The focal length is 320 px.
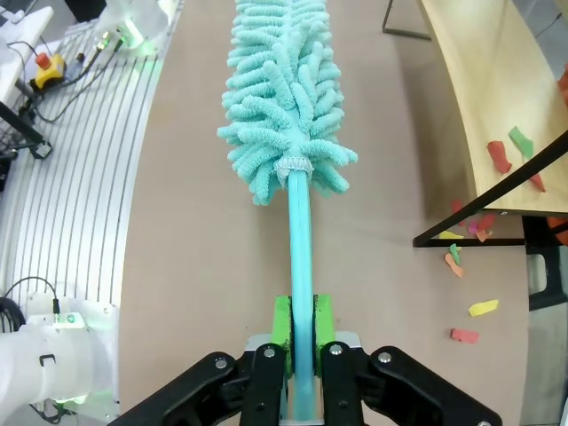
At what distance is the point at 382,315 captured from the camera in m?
0.36

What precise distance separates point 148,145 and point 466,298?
505 millimetres

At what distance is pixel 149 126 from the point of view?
1.589 ft

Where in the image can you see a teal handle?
[300, 257]

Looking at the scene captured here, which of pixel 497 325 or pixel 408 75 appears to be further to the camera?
pixel 408 75

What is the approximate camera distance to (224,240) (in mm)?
419

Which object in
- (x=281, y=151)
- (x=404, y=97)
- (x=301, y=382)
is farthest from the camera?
(x=404, y=97)

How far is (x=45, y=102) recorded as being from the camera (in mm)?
702

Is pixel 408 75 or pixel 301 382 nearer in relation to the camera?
pixel 301 382

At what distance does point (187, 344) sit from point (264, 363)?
1.089 feet

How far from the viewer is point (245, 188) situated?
431 mm

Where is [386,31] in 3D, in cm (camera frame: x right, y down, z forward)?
(19.0, -32.4, 46.3)

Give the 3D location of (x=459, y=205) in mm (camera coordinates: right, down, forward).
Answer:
(242, -22, 378)

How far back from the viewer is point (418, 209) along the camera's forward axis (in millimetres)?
387

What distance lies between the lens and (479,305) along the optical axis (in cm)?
34.2

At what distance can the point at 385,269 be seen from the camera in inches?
14.84

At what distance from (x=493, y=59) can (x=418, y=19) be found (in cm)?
29.1

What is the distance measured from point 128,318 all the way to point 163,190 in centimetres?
19.2
